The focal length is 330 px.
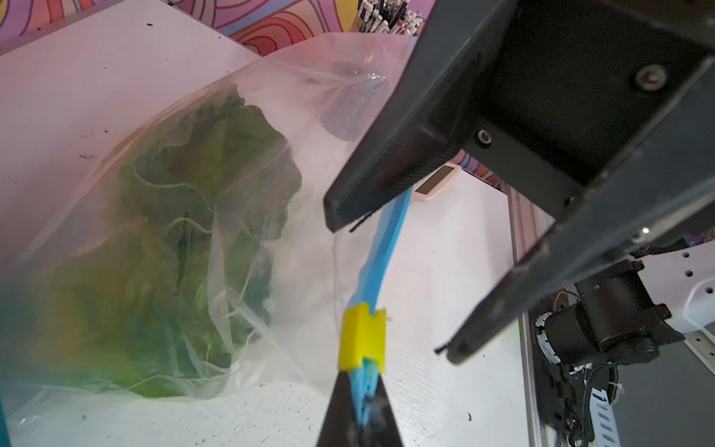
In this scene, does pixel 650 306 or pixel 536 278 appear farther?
pixel 650 306

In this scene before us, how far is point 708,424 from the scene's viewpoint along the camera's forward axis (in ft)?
1.679

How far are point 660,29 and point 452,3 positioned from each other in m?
0.051

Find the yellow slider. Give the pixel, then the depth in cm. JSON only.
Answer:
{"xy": [363, 337], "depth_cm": 9.6}

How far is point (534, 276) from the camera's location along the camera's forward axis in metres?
0.077

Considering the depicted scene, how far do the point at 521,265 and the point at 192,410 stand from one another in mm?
293

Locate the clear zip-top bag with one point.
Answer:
(165, 190)

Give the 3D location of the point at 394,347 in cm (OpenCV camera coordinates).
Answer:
(4.0, 12.5, 37.7)

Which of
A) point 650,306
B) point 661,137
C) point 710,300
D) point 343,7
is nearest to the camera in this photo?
point 661,137

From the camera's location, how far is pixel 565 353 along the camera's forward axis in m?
0.433

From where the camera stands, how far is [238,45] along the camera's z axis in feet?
1.751

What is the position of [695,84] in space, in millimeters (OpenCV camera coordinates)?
(75, -29, 72)

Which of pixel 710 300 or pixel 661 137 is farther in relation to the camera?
pixel 710 300

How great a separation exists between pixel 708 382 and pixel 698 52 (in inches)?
29.22

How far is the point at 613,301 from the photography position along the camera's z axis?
370 mm

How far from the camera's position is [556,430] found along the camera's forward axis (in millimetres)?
407

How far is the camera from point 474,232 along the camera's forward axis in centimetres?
52.8

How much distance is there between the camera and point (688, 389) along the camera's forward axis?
21.16 inches

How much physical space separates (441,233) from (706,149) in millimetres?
433
